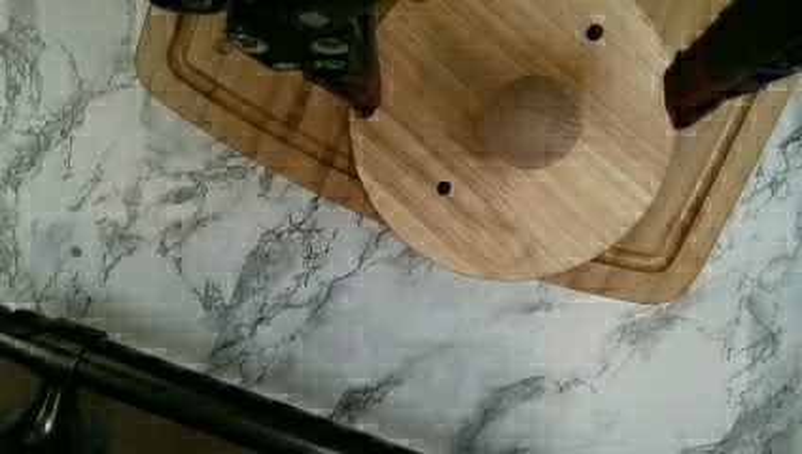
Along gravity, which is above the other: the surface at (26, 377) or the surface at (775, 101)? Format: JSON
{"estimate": "surface at (26, 377)"}

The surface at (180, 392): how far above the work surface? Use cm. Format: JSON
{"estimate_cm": 8.4}

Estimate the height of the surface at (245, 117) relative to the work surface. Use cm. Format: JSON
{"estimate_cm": 1.8}

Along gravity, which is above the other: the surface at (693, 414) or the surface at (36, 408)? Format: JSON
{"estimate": "surface at (36, 408)"}

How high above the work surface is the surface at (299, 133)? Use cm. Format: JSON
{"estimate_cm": 1.8}

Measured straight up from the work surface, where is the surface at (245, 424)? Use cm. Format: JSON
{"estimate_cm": 8.5}

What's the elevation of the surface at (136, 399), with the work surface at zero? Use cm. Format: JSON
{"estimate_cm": 8.6}

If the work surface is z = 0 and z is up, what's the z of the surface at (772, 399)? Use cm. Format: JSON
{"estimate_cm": 0.0}

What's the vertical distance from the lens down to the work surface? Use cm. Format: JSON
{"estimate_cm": 30.4}

